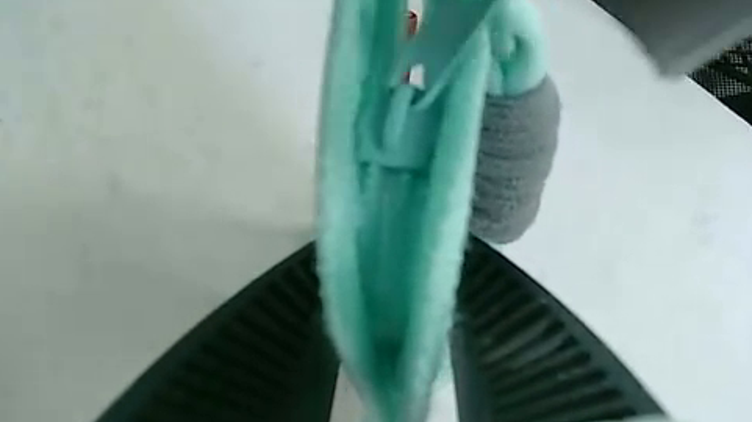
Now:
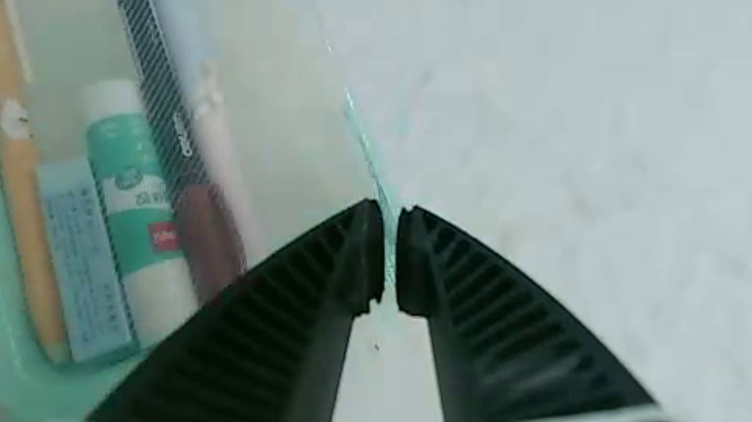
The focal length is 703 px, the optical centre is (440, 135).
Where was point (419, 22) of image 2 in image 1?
hidden
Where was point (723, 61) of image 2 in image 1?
[651, 238]
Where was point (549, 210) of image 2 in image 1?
hidden
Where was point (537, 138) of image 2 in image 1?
hidden
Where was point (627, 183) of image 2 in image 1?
hidden
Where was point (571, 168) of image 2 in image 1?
hidden
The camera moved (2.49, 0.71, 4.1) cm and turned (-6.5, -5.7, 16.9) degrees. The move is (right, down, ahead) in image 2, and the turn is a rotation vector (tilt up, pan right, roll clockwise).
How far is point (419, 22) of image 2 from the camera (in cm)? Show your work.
Same point in image 1: hidden, so can't triangulate
Depth ≈ 32.5 cm
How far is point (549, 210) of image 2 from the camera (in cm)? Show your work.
Same point in image 1: hidden, so can't triangulate
Depth ≈ 27.8 cm
